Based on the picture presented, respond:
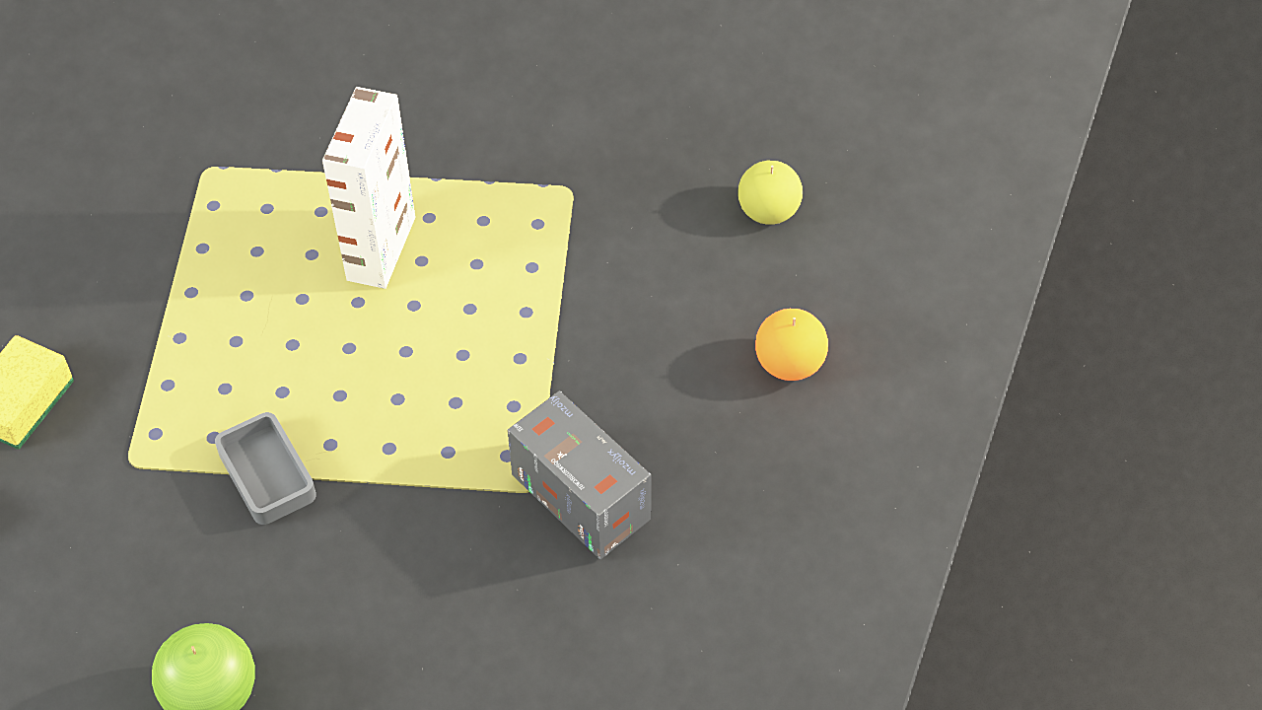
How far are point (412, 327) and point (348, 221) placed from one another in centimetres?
12.1

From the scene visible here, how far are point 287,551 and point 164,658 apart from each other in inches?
6.74

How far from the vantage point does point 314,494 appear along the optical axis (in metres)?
1.76

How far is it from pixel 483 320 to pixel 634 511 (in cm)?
27.3

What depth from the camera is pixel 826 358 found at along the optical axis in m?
1.85

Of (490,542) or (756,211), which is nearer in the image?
(490,542)

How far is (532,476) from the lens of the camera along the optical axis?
5.706ft

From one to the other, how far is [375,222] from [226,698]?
0.46 metres

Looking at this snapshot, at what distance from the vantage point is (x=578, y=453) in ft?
5.59

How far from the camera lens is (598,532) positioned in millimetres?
1691

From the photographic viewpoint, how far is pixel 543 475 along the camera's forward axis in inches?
67.55

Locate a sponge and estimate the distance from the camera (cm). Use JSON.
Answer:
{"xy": [29, 388], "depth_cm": 179.2}

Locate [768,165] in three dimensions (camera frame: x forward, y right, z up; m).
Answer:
(1.917, 0.132, 0.183)

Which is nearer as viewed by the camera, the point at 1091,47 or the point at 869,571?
the point at 869,571

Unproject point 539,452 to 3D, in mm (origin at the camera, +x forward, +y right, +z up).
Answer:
(1705, -78, -83)

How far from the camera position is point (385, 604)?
67.31 inches

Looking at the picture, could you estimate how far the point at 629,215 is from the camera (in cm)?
195.5

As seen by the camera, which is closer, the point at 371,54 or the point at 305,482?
the point at 305,482
